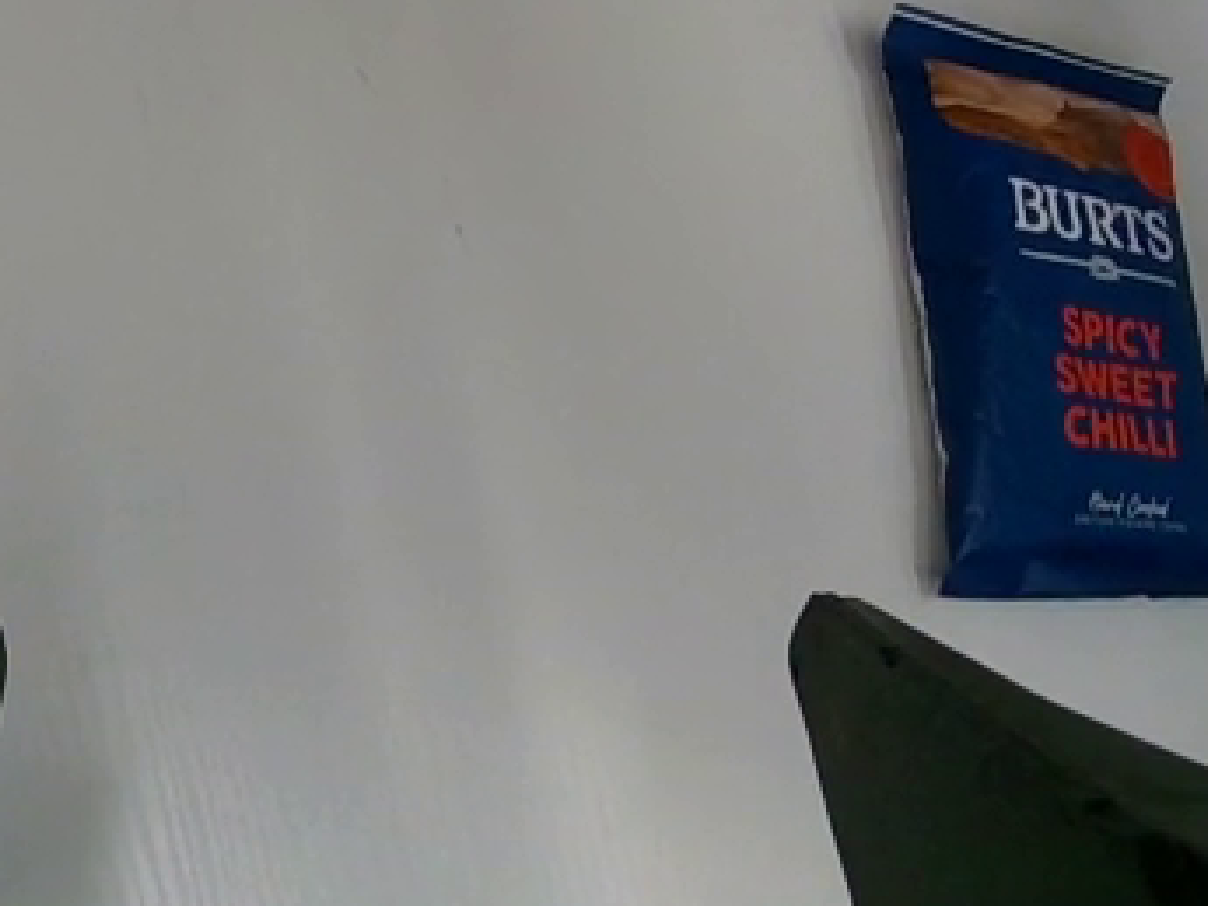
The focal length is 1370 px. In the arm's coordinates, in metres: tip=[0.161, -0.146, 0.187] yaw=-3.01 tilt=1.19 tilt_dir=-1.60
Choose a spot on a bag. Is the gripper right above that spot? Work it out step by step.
Bag: at (1087, 491)
Spot straight below the gripper: (102, 750)
Error right in the image ≈ 0.295 m
Error up in the image ≈ 0.091 m
Image right, in the arm's axes = (cos(yaw), sin(yaw)) = (cos(-3.01), sin(-3.01)) = (-0.991, -0.131)
Image up, in the arm's axes = (-sin(yaw), cos(yaw)) = (0.131, -0.991)
Move = error right × image right + error up × image up = 0.295 × (-0.991, -0.131) + 0.091 × (0.131, -0.991) = (-0.280, -0.129) m
New position = tip + move = (0.161, -0.146) + (-0.280, -0.129) = (-0.119, -0.275) m
Length of the move = √((-0.280)² + (-0.129)²) = 0.308 m
Lined up (within 0.02 m)? 0.308 ≥ 0.02, so no
